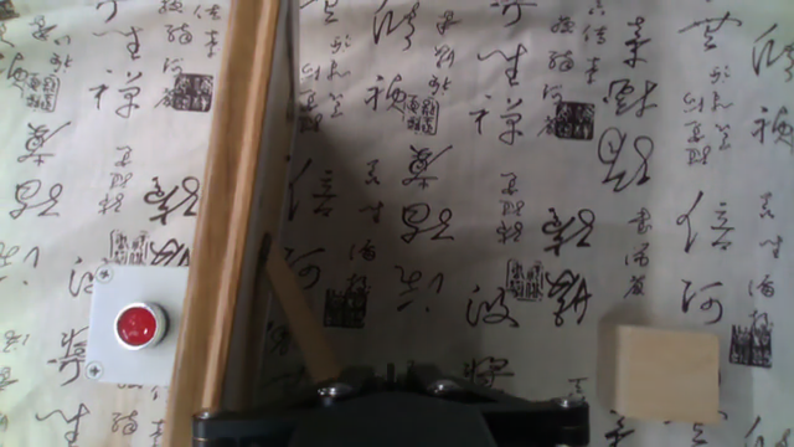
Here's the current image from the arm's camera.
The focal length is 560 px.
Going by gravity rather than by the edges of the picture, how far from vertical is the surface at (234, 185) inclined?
around 87 degrees
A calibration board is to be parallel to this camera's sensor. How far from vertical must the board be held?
around 84 degrees
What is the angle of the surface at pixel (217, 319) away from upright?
around 86 degrees
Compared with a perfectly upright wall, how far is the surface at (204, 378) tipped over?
around 66 degrees
